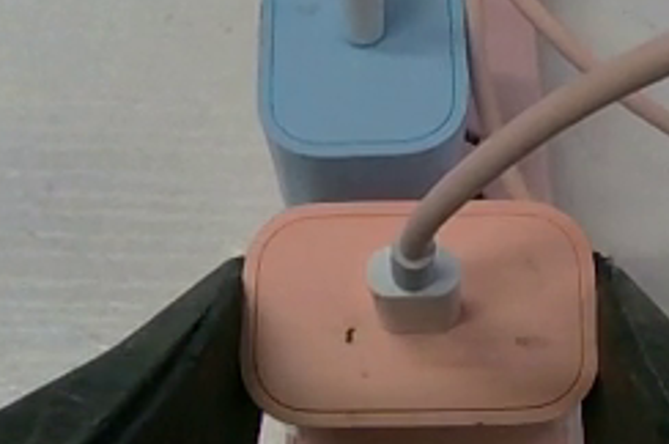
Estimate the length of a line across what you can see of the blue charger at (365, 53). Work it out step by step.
True size ≈ 2.7 cm
Endpoints: (259, 53), (464, 53)
Size in pixels = 464 − 259 = 205 px
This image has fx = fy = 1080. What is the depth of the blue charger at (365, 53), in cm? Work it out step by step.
Distance = focal length × true size / size in pixels = 1080 × 2.7 / 205 = 14.2 cm
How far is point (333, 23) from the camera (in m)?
0.142
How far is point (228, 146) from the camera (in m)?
0.213
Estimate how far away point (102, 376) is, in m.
0.104
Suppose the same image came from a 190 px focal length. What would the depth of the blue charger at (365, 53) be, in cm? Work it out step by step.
Distance = focal length × true size / size in pixels = 190 × 2.7 / 205 = 2.5 cm
